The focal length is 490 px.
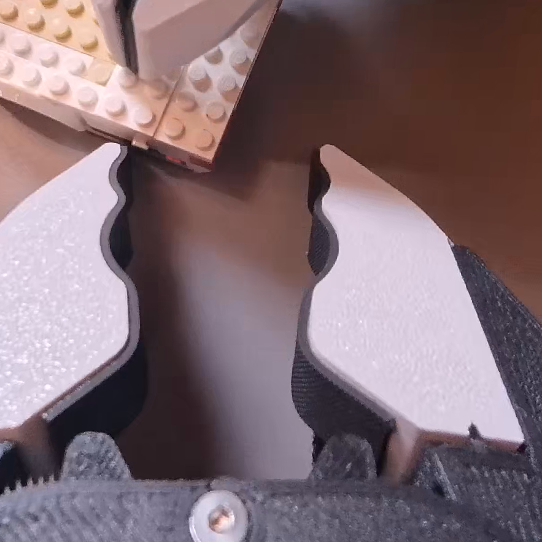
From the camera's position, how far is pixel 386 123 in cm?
14.9

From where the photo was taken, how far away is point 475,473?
66 mm

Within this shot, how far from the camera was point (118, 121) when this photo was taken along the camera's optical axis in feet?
0.386

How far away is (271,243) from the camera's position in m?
0.143

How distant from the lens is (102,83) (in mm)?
119

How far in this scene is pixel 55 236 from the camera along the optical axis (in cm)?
9.0

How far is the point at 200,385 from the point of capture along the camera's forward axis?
139 mm

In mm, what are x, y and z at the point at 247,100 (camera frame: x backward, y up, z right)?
(-144, 53, -8)

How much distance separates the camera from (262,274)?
142 millimetres

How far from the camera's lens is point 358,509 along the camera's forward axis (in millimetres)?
57
